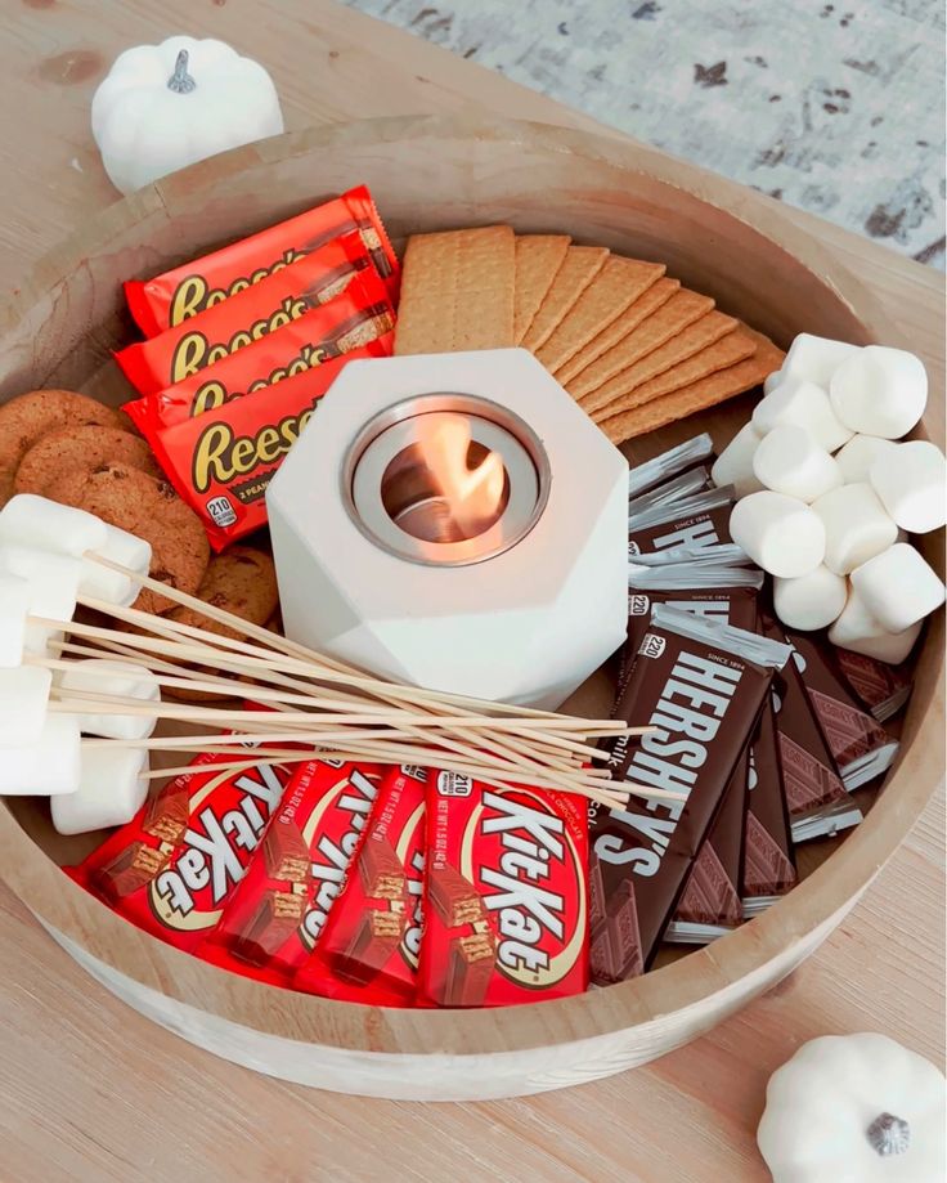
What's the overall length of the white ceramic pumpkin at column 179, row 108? 0.09 m
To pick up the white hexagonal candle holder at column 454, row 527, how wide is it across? 0.14 m
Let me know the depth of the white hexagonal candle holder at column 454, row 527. 0.82 m
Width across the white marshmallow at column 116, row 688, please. 0.03 m
